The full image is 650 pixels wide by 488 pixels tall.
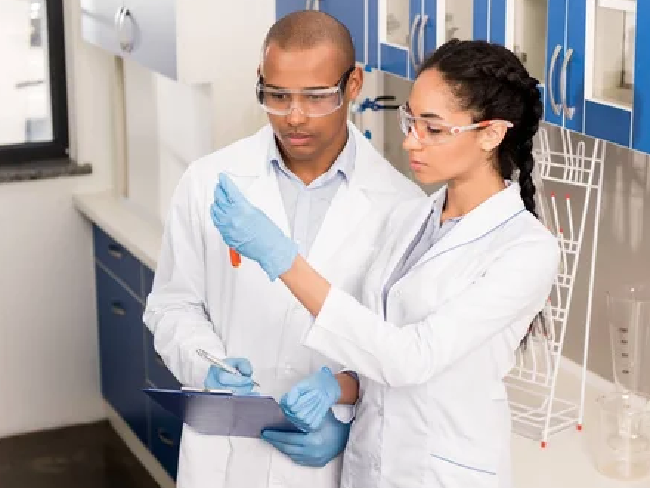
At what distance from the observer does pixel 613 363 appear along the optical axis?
103 inches

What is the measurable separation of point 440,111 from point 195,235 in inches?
24.8

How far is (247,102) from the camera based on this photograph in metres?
3.42

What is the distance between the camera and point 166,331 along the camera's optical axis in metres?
2.31

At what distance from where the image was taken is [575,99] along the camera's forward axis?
219 cm

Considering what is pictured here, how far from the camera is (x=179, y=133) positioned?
3.73m

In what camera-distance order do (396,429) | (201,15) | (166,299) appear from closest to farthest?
(396,429) < (166,299) < (201,15)

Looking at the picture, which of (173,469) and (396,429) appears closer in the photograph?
(396,429)

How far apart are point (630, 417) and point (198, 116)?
1.62 m

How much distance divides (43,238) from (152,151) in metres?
0.58

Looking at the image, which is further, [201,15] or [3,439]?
[3,439]

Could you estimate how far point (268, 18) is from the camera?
133 inches

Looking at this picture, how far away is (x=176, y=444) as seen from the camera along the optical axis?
3727 millimetres

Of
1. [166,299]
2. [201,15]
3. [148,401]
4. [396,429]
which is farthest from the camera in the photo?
[148,401]

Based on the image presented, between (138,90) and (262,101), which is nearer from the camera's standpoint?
(262,101)

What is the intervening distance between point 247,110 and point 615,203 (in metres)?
1.10

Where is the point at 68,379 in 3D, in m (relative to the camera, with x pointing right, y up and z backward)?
(-0.88, -0.46, -4.51)

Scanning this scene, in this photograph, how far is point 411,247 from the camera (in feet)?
6.67

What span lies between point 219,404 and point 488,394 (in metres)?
0.42

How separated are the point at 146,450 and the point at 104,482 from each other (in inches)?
6.6

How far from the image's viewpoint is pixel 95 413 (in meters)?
4.59

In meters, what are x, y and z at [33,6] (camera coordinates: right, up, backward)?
(-0.97, 0.78, -4.34)

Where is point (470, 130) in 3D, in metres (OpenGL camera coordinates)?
(0.21, 0.16, -1.87)
